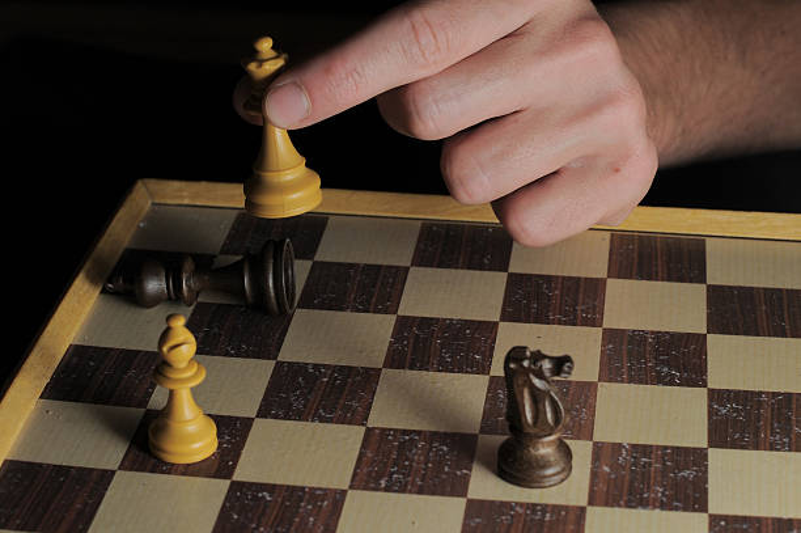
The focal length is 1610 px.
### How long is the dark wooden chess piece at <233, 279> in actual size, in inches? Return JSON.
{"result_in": 2.4}

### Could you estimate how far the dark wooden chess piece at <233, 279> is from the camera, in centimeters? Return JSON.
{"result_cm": 53.6}

